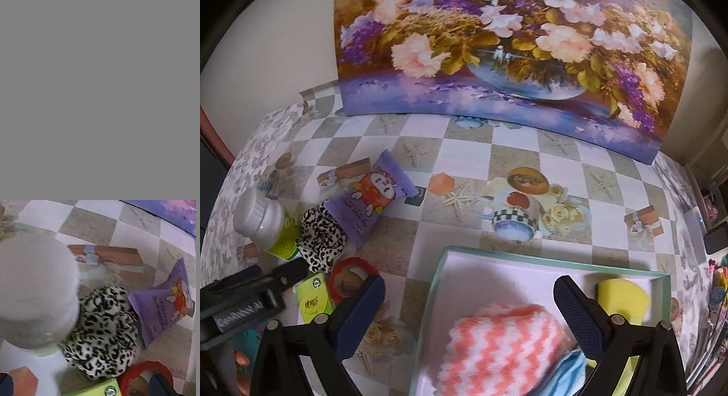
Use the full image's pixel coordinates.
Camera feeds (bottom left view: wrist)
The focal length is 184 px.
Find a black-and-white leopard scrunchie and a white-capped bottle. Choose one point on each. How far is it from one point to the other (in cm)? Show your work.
Black-and-white leopard scrunchie: pixel (105, 335), depth ≈ 15.0 cm
White-capped bottle: pixel (28, 290), depth ≈ 7.7 cm
Offset in the image plane ≈ 4.9 cm
Depth offset = 15.0 − 7.7 = 7.3 cm
Distance = √(offset in the image plane² + depth offset²) = √(4.9² + 7.3²) = 8.8 cm
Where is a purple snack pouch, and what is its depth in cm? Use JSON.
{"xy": [165, 302], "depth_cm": 15.9}
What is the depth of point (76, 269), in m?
0.083
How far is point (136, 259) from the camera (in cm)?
21.2
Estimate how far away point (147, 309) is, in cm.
16.3
